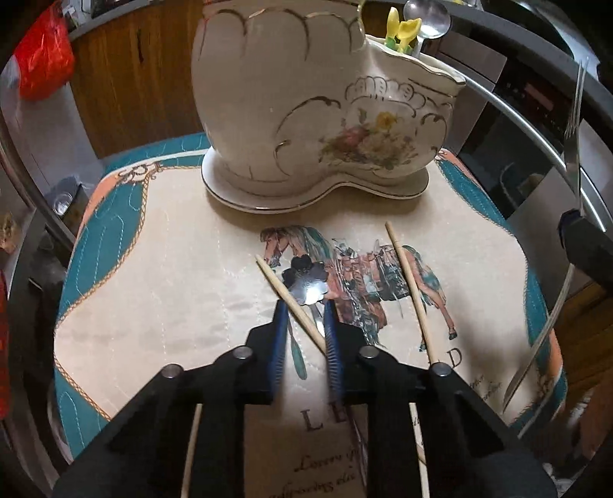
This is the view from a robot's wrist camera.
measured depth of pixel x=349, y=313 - 13.2 cm
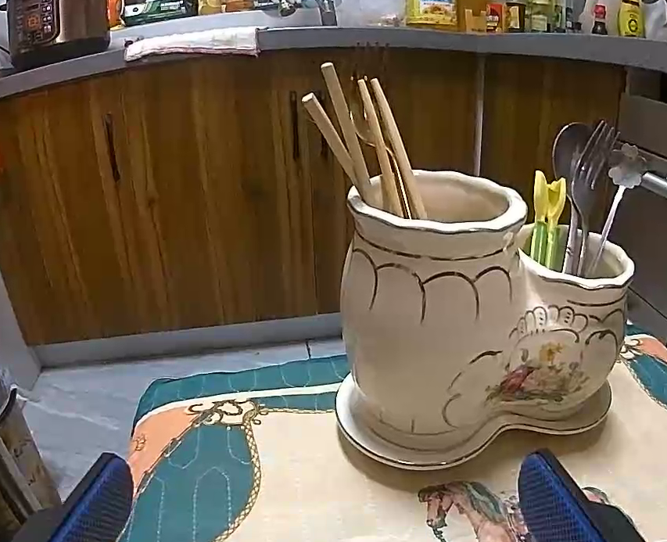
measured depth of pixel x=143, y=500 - 23.2 cm
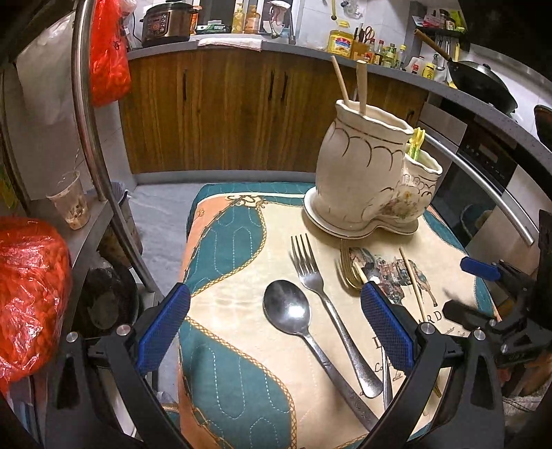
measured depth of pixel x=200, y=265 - 20.0 cm
